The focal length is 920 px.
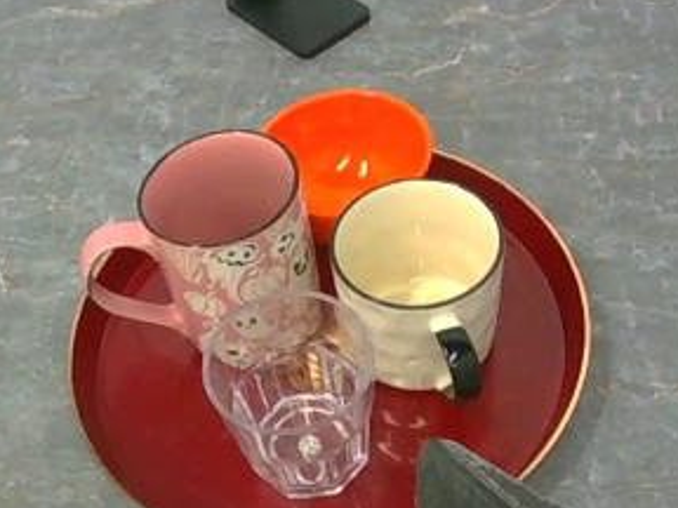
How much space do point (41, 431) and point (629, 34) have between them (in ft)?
1.645

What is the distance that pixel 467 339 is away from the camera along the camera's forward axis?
0.459 meters

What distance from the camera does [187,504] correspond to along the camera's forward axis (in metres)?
0.493

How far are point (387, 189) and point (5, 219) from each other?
1.023 feet

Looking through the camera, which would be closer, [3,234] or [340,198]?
[340,198]

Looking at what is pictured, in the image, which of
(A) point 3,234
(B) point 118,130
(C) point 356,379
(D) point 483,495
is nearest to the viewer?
(D) point 483,495

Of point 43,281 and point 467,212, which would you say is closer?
point 467,212

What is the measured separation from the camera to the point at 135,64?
0.767 m

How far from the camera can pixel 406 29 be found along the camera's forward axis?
752 millimetres

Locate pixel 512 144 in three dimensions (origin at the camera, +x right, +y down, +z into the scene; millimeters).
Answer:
(114, -73, 655)

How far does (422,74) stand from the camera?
71.4 cm

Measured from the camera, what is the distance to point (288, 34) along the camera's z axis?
0.757 metres

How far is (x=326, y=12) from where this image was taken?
2.522 feet

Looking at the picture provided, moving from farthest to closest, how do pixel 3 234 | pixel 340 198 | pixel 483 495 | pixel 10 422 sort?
pixel 3 234 > pixel 340 198 > pixel 10 422 > pixel 483 495

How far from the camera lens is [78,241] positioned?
0.643 meters

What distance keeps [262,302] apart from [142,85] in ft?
1.057

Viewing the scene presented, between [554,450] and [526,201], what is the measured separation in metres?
0.158

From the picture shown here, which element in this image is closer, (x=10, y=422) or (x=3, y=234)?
(x=10, y=422)

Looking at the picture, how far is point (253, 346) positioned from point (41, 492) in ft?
0.499

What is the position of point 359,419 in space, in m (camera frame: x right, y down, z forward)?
(0.010, 0.085, 0.475)

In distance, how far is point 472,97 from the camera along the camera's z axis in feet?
2.264

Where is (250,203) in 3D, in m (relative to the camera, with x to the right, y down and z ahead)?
(-0.047, -0.026, 0.487)

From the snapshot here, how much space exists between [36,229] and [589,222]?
378mm
